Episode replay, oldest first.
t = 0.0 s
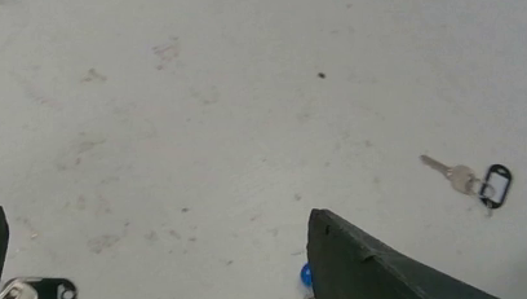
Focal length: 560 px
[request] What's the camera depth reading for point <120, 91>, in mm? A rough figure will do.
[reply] 433 mm
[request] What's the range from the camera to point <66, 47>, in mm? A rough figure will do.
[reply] 431 mm
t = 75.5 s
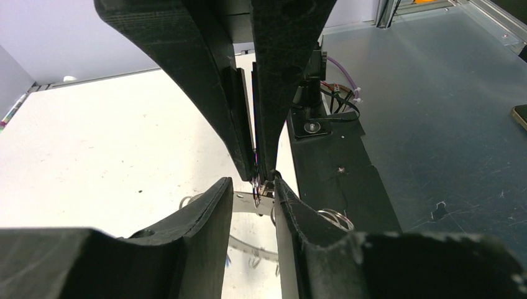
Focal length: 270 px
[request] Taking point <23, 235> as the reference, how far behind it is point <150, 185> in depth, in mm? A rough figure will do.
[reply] 461 mm
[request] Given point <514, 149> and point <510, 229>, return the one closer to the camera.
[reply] point <510, 229>
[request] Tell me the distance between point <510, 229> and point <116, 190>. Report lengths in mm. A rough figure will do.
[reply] 621 mm
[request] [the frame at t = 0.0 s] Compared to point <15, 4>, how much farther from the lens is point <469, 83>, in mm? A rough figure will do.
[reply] 157 mm
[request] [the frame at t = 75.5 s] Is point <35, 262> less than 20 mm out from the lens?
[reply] no
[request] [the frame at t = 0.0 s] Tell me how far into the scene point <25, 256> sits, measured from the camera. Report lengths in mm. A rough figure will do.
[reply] 352 mm
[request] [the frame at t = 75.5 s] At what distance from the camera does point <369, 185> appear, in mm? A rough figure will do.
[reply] 426 mm
